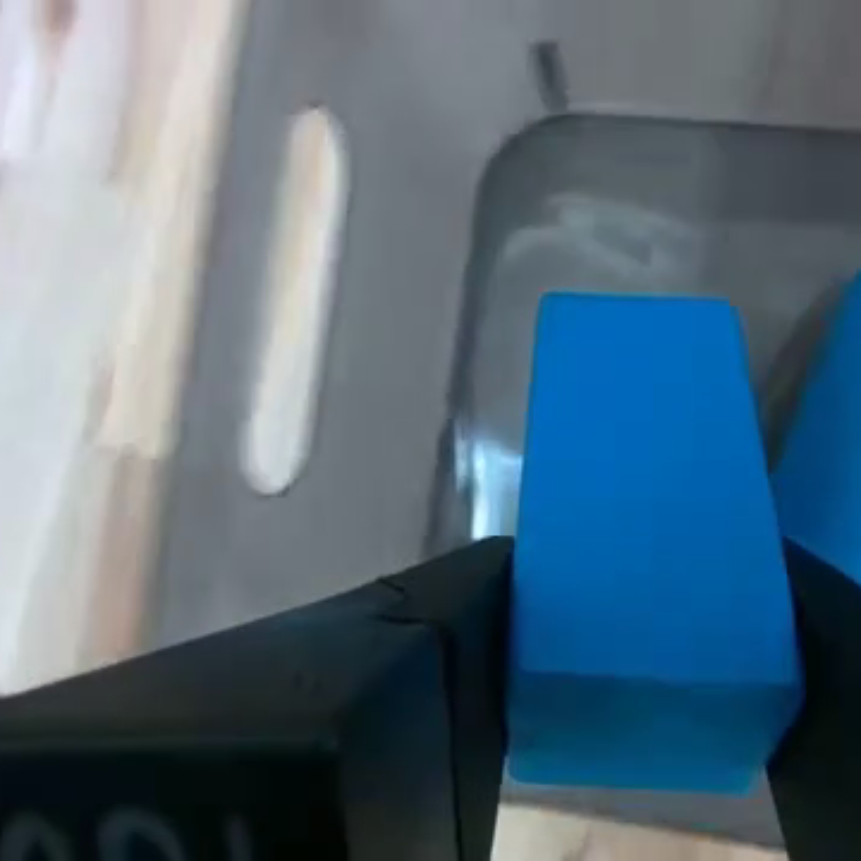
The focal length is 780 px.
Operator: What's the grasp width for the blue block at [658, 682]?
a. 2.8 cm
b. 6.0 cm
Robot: a
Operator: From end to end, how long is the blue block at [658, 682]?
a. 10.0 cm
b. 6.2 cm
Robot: b
